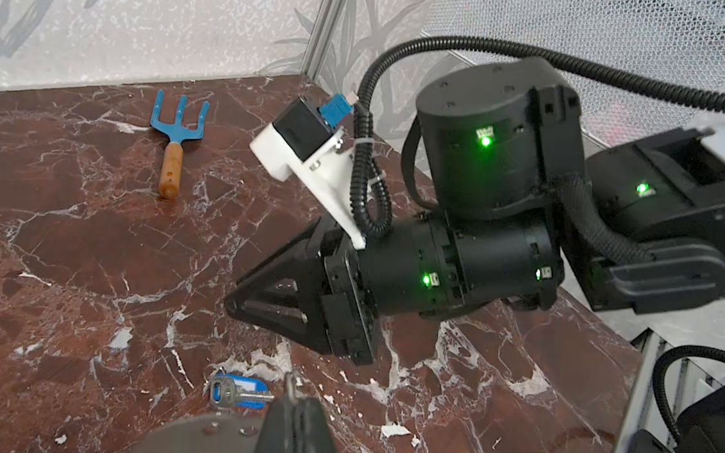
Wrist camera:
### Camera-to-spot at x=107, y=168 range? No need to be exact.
18 in

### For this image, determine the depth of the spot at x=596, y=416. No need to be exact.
21 in

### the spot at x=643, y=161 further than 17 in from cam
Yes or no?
No

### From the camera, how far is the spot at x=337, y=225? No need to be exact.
11 in

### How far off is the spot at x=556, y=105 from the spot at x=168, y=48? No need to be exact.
25 in

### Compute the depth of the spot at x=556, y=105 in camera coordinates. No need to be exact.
8 in

